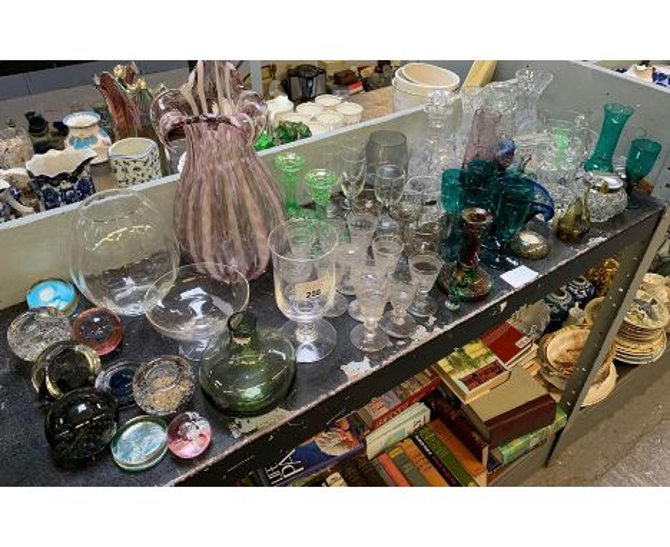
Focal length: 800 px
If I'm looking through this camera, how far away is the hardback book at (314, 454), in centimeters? 139cm
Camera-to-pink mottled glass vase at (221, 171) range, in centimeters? 111cm
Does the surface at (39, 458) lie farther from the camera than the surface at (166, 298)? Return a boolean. false
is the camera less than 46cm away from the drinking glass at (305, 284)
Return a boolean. false
